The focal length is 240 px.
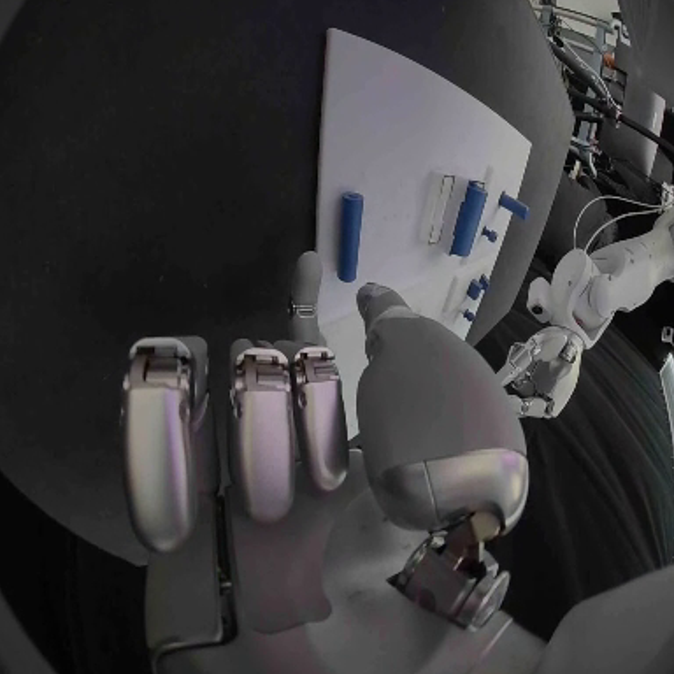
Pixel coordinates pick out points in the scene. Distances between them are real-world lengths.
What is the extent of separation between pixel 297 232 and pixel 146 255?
9.0 centimetres

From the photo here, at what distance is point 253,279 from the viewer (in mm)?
141

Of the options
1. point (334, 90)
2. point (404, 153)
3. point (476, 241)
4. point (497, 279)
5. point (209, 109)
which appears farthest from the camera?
point (497, 279)

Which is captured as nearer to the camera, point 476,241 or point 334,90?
point 334,90

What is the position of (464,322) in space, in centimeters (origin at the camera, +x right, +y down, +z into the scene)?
(23.7, -1.9, 39.6)

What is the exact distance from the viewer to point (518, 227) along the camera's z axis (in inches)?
14.90

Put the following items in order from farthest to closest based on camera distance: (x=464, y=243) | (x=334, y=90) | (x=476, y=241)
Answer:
(x=476, y=241) → (x=464, y=243) → (x=334, y=90)

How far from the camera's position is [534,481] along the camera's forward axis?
588 mm

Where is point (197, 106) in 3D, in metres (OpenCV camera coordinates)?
(-0.065, -0.082, 0.074)

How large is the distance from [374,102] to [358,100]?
0.042ft

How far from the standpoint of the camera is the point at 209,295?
0.129 meters

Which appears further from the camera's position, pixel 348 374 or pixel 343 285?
pixel 348 374

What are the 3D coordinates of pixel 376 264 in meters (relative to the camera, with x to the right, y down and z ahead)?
(0.034, -0.049, 0.192)

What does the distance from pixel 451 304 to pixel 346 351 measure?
0.645ft

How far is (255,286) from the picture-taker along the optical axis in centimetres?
14.4

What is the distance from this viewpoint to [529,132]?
0.780ft

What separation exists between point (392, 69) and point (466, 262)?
0.238 meters

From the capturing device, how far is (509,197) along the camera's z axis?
0.240 metres

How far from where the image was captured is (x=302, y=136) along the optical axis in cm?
10.9

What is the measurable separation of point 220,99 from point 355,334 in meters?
0.173

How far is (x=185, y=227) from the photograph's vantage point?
3.99 inches

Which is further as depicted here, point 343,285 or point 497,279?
point 497,279

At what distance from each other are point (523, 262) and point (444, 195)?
1.844ft
